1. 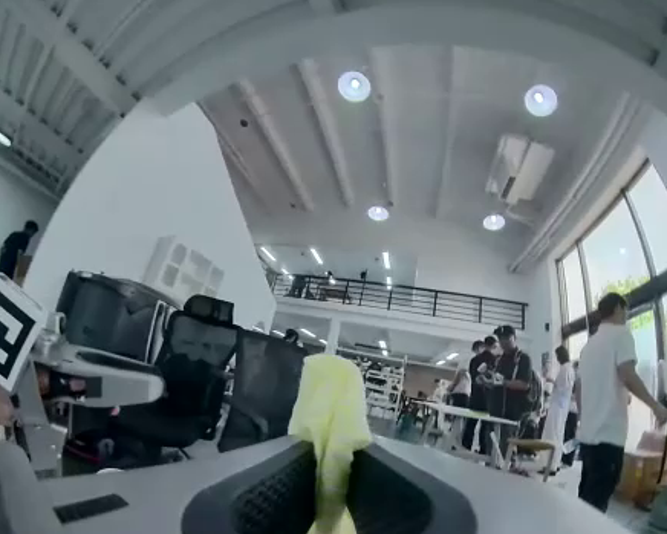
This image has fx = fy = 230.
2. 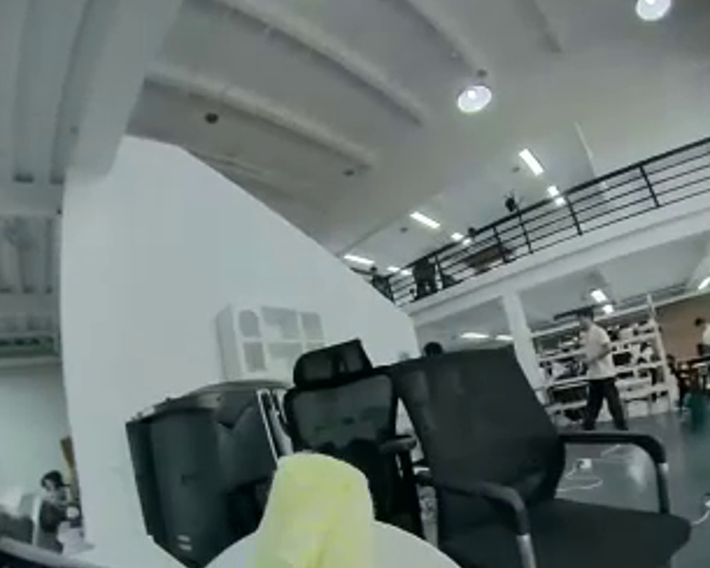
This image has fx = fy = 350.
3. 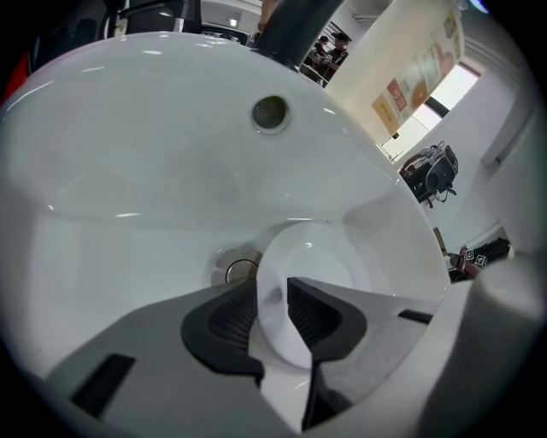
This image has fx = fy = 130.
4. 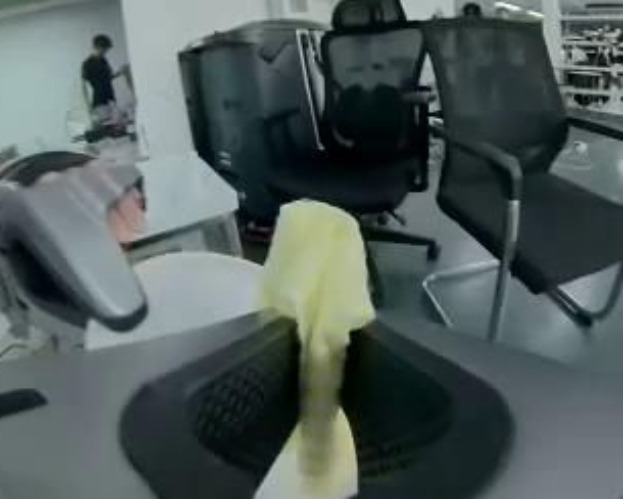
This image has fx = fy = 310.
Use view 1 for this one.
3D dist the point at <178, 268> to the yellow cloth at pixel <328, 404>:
3.03 m
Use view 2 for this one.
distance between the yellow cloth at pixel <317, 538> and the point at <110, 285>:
1.94 m
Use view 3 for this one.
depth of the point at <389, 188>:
0.16 m
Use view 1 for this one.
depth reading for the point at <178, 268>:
2.49 m
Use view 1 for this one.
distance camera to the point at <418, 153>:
5.33 m
